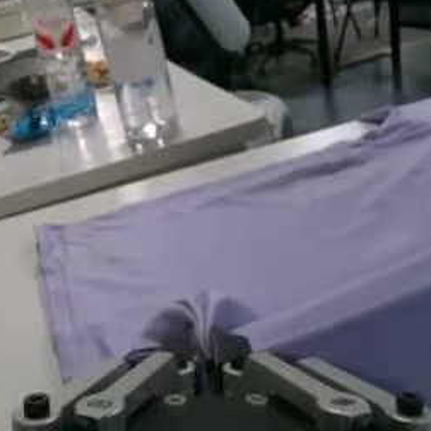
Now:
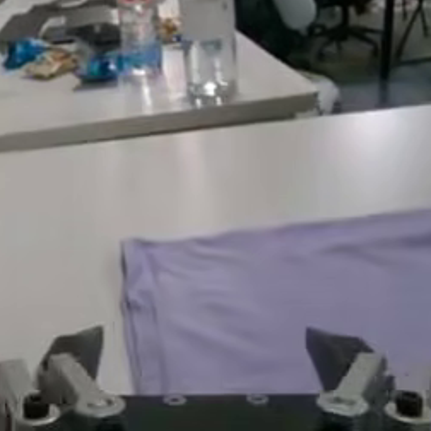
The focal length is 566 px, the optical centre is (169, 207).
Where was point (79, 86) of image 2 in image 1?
[10, 148]
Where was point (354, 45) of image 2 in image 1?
[293, 57]
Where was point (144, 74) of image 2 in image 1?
[79, 124]
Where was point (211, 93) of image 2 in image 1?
[151, 135]
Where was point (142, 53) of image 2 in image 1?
[74, 103]
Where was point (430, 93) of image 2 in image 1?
[374, 93]
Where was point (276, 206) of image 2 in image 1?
[239, 260]
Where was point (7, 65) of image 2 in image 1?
out of view
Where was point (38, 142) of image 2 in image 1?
out of view
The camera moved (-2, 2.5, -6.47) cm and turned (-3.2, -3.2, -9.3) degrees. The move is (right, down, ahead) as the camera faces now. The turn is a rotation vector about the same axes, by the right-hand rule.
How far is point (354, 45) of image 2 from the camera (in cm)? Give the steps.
In image 1: (293, 57)
Lens distortion: small
Corrected for the turn = (293, 57) rotated by (3.2, 3.2, 9.3) degrees = (355, 46)
Shift in x = 355 − 354 = 1 px, too small to triangulate
Estimated depth ≈ 402.0 cm
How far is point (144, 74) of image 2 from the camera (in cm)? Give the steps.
In image 1: (79, 124)
Lens distortion: small
Corrected for the turn = (79, 124) rotated by (3.2, 3.2, 9.3) degrees = (127, 81)
Shift in x = 127 − 144 = -17 px
Pixels from centre = 127 − 169 = -42 px
Depth = (focal length × move right − pixels from centre × move ahead) ÷ shift = (566 × (-2) − (-42) × (-6.47)) ÷ (-17) = (-1132 − 271.74) ÷ (-17) = -1403.74 ÷ (-17) = 82.6 cm
